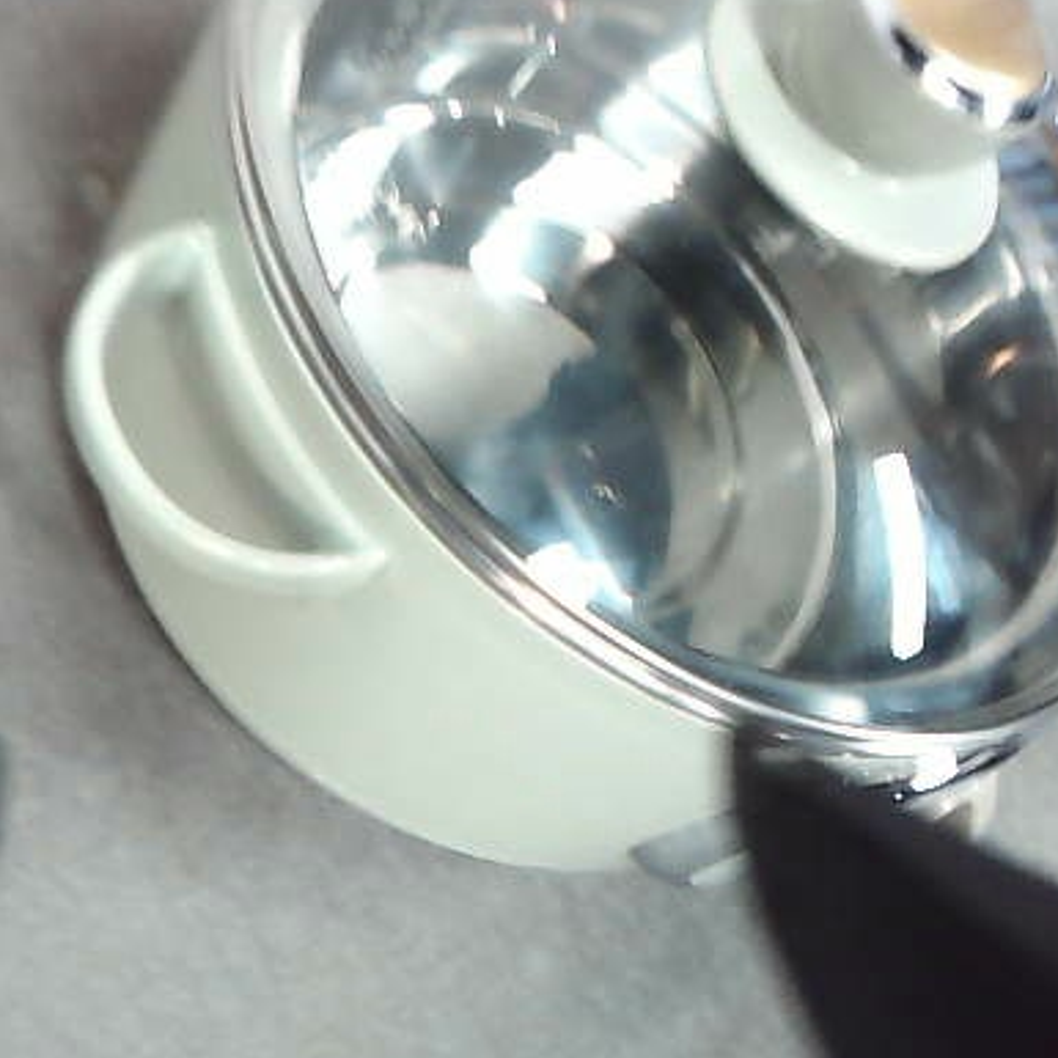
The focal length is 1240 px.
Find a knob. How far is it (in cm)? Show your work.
Pixel: (878, 75)
Endpoints: (744, 155), (1039, 59)
Size in the image = √((1039 - 744)² + (155 - 59)²) = 310 px
Physical size ≈ 5.4 cm
Distance from the camera = focal length × physical size / size in the image = 1240 × 5.4 / 310 = 21.6 cm
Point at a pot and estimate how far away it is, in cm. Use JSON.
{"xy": [369, 680], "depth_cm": 24.4}
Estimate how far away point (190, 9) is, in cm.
41.3
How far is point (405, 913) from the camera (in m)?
0.322
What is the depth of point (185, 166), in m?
0.238
